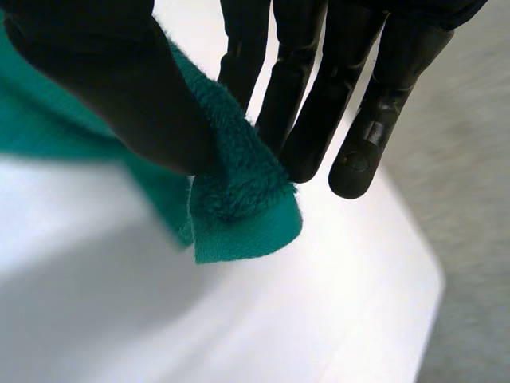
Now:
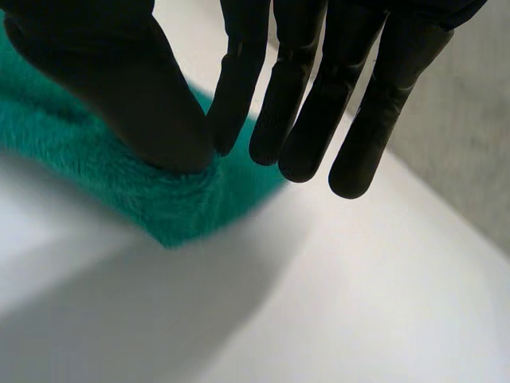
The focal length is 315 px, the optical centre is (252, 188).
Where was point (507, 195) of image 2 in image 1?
[448, 203]
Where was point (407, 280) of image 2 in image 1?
[307, 251]
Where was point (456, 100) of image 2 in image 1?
[430, 110]
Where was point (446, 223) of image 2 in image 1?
[385, 215]
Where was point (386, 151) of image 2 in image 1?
hidden
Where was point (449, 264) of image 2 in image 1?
[360, 247]
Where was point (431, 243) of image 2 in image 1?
[353, 229]
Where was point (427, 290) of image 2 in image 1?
[322, 262]
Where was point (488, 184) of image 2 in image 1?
[437, 191]
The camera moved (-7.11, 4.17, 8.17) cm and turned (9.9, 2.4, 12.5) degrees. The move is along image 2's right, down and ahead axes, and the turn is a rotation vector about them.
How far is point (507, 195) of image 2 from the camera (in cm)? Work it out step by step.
In image 1: (448, 203)
Lens distortion: small
Corrected for the turn = (448, 203) rotated by (-9.9, -2.4, -12.5) degrees = (437, 216)
Disparity in x = 437 - 507 = -70 px
Pixels from centre = 437 - 252 = 185 px
Depth = (focal length * move right - pixels from centre * move ahead) / disparity = (315 * (-7.11) - 185 * 8.17) / (-70) = (-2239.65 - 1511.45) / (-70) = -3751.1 / (-70) = 53.6 cm
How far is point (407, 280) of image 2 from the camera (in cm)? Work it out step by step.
In image 1: (307, 251)
Lens distortion: small
Corrected for the turn = (307, 251) rotated by (-9.9, -2.4, -12.5) degrees = (315, 296)
Disparity in x = 315 - 407 = -92 px
Pixels from centre = 315 - 252 = 63 px
Depth = (focal length * move right - pixels from centre * move ahead) / disparity = (315 * (-7.11) - 63 * 8.17) / (-92) = (-2239.65 - 514.71) / (-92) = -2754.36 / (-92) = 29.9 cm
